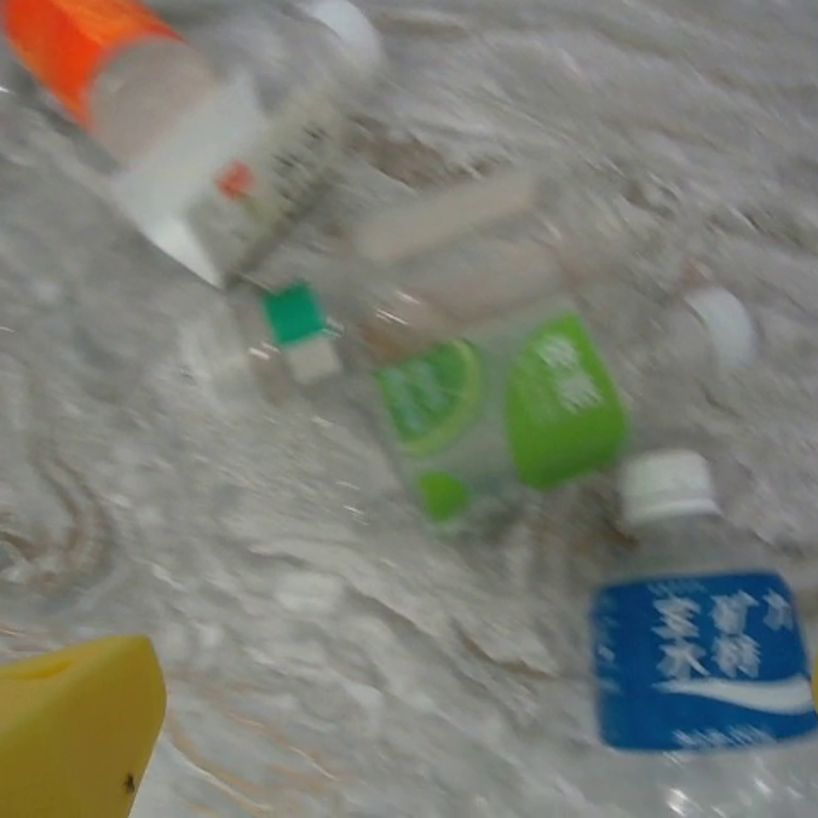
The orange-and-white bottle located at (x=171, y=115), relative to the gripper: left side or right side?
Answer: Left
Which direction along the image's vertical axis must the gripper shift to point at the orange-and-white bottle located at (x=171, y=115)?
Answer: Up
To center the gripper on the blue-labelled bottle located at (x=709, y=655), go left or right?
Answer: Right
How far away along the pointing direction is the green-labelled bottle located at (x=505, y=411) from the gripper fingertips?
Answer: 12 cm
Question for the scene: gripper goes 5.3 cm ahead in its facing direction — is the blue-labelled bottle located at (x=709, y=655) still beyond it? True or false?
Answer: True
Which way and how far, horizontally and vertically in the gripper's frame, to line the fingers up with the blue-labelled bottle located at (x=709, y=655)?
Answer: 6 cm to the right, 7 cm down
